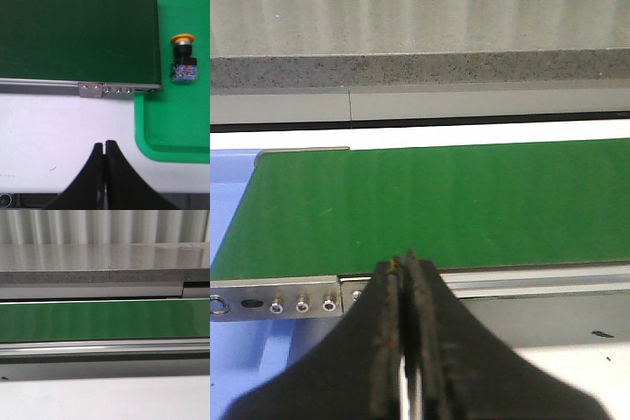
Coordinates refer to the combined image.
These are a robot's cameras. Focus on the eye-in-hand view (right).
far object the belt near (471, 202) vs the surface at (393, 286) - The belt near (471, 202)
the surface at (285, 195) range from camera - 0.308 m
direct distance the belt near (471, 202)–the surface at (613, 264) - 0.095 m
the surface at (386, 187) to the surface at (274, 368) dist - 0.139 m
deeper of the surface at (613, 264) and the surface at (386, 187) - The surface at (386, 187)
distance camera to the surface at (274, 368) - 0.251 m
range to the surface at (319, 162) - 0.344 m
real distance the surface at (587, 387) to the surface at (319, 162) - 0.245 m
